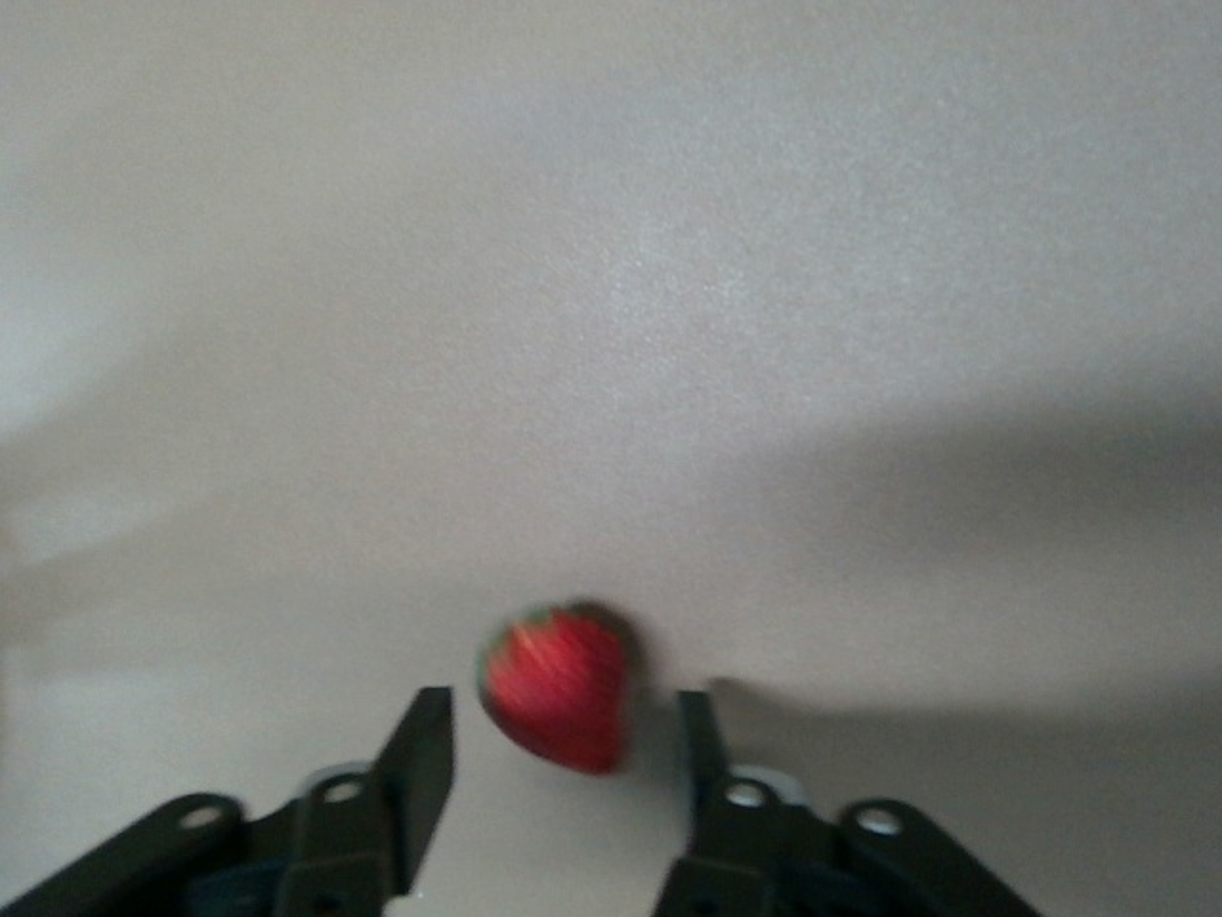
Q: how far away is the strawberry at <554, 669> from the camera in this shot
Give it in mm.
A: 149 mm
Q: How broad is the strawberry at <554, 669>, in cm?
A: 3 cm
